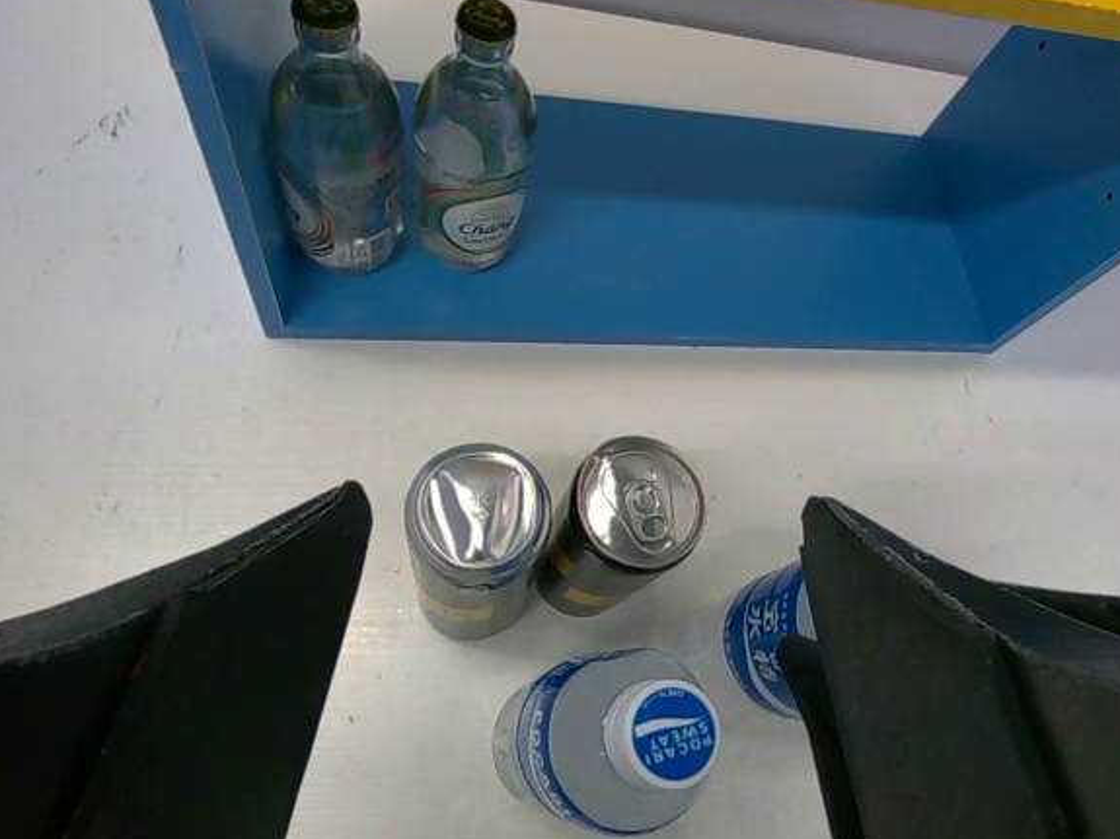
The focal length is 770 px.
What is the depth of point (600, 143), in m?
0.55
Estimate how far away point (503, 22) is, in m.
0.35
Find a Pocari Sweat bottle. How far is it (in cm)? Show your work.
Location: (608, 740)
Edge pixels: (572, 822), (643, 649)
Size in pixels = √((643 - 572)² + (822 - 649)²) = 187 px
Real size ≈ 5.9 cm
Distance = focal length · real size / size in pixels = 770 · 5.9 / 187 = 24.3 cm
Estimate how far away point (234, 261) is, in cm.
45.9
